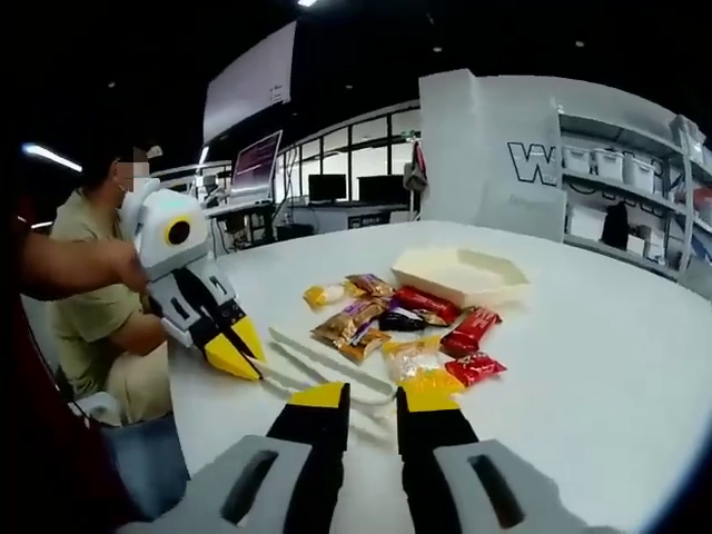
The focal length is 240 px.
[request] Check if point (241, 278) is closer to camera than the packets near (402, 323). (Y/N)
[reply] N.
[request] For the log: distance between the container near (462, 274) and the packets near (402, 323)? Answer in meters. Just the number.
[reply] 0.190
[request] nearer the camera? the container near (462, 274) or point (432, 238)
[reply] container near (462, 274)
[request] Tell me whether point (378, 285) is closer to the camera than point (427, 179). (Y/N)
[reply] Y.
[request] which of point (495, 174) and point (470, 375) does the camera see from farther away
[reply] point (495, 174)
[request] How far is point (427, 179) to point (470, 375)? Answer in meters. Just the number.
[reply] 2.757
